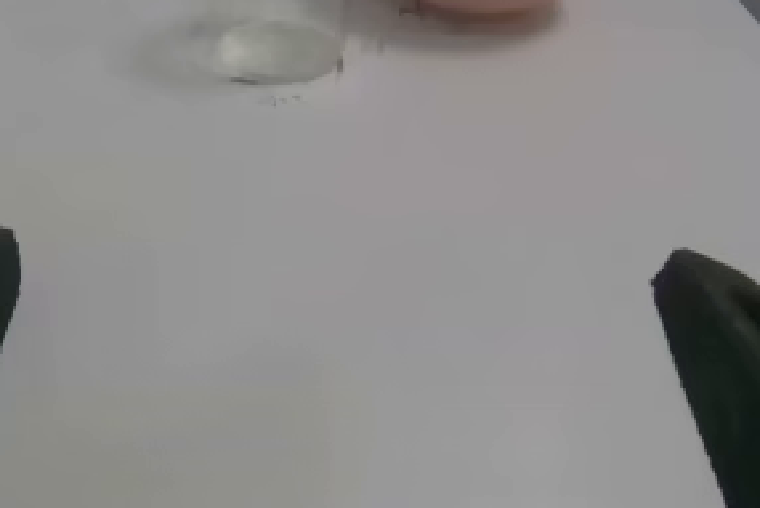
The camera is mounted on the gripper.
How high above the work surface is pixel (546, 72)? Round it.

It's 0 centimetres up.

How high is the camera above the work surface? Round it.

The camera is at 22 centimetres.

